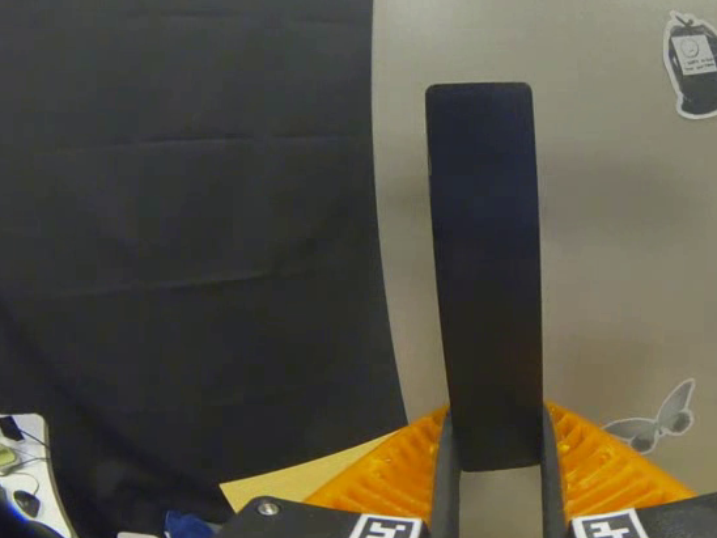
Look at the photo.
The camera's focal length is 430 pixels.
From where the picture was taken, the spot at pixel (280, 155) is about 37.4 inches away.
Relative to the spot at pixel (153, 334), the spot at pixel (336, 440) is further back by 7.4 inches.
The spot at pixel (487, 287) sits 4.3 inches from the camera.
